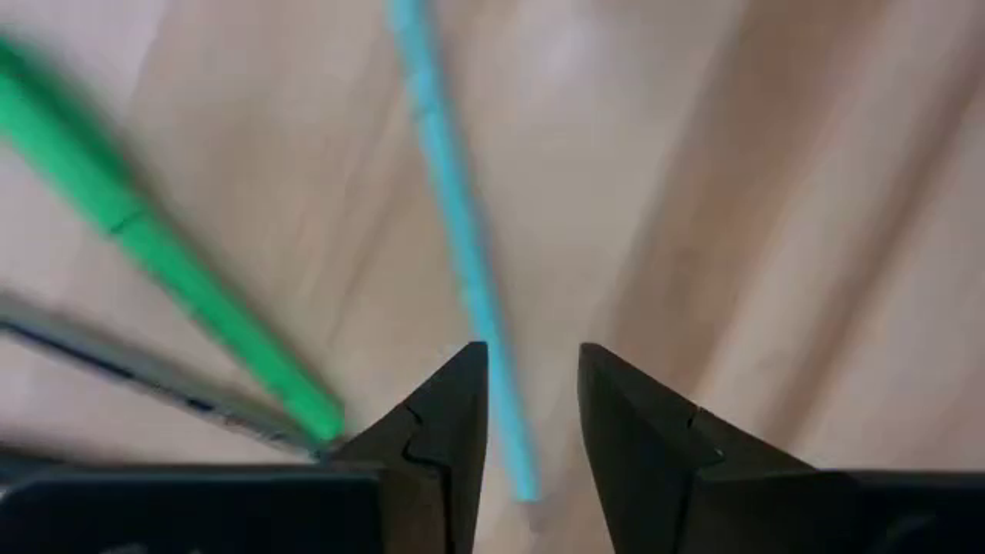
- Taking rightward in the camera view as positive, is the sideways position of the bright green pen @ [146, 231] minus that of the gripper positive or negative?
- negative
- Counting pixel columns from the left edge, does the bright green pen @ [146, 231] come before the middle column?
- yes
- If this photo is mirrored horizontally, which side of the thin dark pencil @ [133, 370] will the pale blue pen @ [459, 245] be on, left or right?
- left
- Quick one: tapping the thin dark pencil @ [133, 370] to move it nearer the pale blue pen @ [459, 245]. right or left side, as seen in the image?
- left
